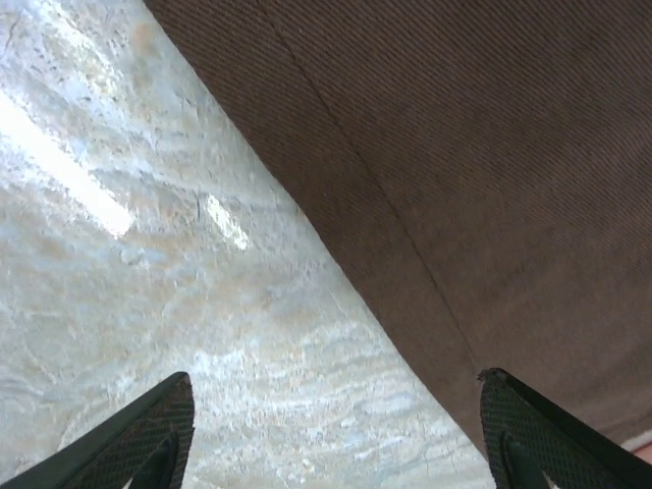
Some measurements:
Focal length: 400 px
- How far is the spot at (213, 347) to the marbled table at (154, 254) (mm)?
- Approximately 42 millimetres.
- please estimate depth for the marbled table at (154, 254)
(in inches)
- The depth is 4.6 inches.
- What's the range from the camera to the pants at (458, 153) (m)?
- 0.121 metres.
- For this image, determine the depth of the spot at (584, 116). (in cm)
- Somewhere near 12.3 centimetres.
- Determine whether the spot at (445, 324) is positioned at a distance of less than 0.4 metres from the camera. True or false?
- True
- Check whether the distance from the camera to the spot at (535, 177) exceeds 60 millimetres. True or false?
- True
